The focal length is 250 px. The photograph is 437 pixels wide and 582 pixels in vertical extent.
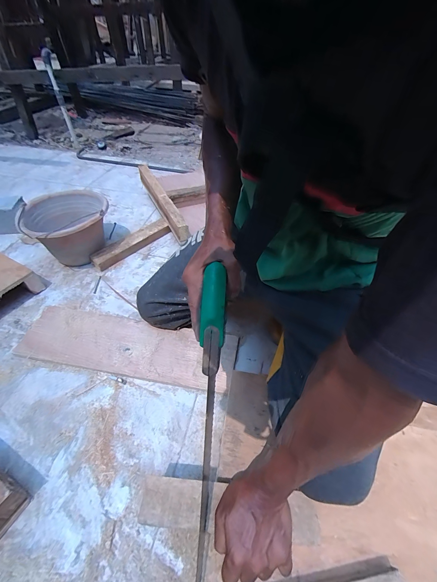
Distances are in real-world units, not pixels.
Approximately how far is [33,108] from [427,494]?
2701 millimetres

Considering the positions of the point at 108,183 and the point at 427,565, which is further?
the point at 108,183

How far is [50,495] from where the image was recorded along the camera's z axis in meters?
0.445

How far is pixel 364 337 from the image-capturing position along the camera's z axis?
0.542ft

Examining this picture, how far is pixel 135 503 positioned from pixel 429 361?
0.514m

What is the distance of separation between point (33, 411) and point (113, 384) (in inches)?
6.50

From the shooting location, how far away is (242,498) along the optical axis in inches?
12.96

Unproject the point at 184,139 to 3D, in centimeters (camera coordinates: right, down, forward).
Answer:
(-25.1, -111.2, 185.0)

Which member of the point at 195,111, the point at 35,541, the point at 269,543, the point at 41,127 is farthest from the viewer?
the point at 195,111

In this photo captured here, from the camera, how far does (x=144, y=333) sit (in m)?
0.657

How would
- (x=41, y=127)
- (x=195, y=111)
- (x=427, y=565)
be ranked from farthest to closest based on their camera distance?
(x=195, y=111) > (x=41, y=127) > (x=427, y=565)

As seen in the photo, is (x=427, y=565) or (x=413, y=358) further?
(x=427, y=565)

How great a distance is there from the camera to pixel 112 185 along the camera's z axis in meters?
1.241

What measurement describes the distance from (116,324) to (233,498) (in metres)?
0.488

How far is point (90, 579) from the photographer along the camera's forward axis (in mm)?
378

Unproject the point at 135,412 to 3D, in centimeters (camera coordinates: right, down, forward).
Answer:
(-17.7, 26.0, 53.7)

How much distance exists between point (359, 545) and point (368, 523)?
3.2cm

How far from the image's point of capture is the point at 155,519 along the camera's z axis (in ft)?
1.143

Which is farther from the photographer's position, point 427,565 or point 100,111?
point 100,111

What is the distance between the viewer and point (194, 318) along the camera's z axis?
330 mm

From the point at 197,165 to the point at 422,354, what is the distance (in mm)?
1494

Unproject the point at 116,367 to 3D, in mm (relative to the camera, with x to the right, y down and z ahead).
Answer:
(-241, 180, 594)

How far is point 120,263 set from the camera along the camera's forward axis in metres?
0.841
